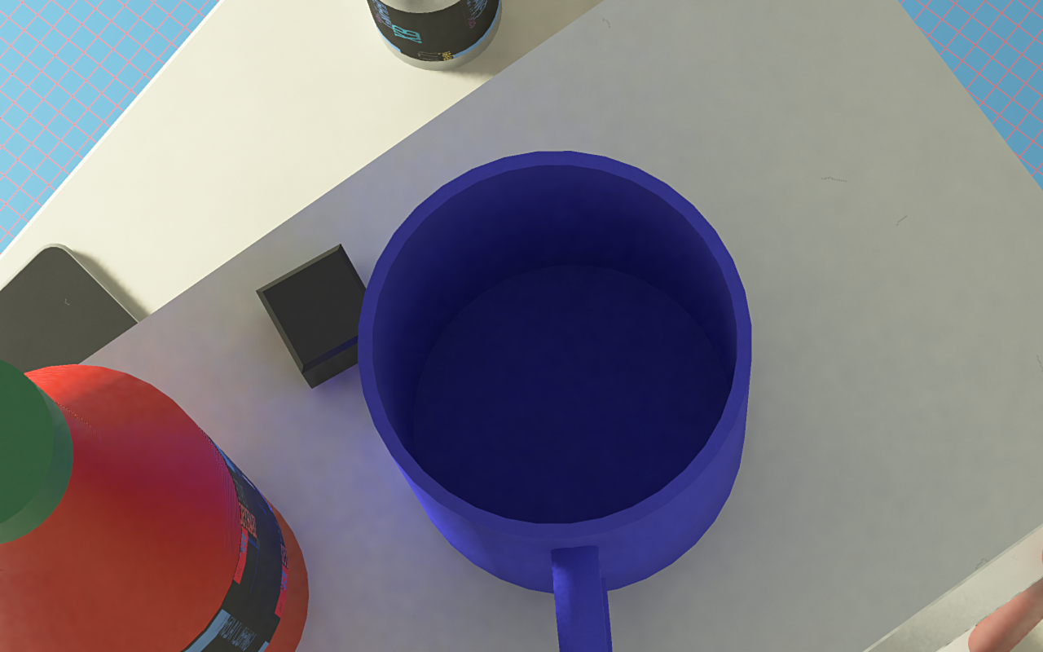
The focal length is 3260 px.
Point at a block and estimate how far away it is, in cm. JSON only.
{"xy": [318, 314], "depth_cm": 75.1}
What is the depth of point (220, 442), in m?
0.770
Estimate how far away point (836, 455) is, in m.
0.762
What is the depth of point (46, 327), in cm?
138.4
